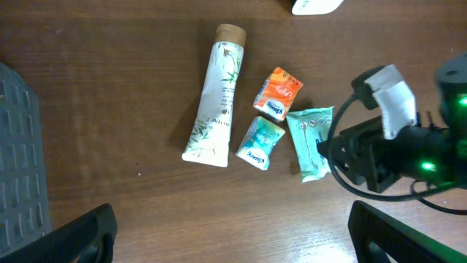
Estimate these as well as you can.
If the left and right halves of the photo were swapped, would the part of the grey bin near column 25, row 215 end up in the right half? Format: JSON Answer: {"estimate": "yes"}
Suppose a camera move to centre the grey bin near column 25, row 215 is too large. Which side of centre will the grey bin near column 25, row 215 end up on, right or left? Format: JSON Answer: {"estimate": "right"}
